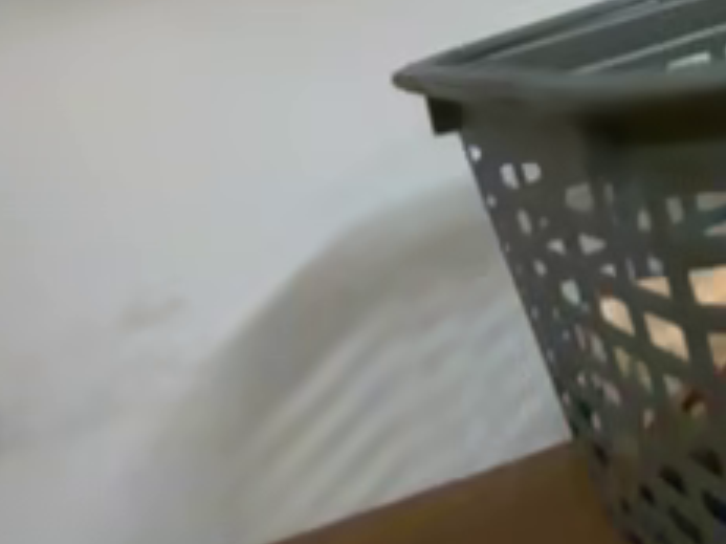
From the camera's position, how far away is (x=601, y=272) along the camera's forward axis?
35.5 cm

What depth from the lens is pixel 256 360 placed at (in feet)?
2.122

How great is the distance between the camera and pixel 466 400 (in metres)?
0.674

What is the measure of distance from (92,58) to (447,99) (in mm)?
285

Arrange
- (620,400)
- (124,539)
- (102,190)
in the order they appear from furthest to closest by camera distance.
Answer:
(124,539) → (102,190) → (620,400)

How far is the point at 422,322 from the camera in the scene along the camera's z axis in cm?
65.8

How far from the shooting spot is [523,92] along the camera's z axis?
12.08 inches

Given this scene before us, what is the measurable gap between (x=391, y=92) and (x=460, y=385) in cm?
19.5

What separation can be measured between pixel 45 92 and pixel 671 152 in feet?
1.405

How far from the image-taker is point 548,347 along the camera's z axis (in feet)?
1.555

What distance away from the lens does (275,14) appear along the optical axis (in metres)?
0.605

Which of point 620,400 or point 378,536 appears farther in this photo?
point 378,536

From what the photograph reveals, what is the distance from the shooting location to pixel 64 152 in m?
0.605

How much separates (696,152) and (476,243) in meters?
0.387

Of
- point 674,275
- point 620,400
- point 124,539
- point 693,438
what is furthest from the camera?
point 124,539

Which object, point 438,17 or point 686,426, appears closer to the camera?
point 686,426

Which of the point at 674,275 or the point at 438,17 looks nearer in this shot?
the point at 674,275

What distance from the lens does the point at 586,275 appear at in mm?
374

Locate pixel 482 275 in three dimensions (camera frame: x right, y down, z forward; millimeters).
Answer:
(78, 2, 656)

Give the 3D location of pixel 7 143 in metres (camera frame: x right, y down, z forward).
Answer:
(-0.205, -0.075, 0.600)

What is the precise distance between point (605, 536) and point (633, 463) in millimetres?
167

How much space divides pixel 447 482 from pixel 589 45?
0.310m

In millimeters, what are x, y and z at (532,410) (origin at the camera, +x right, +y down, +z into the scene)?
(114, 92, 682)
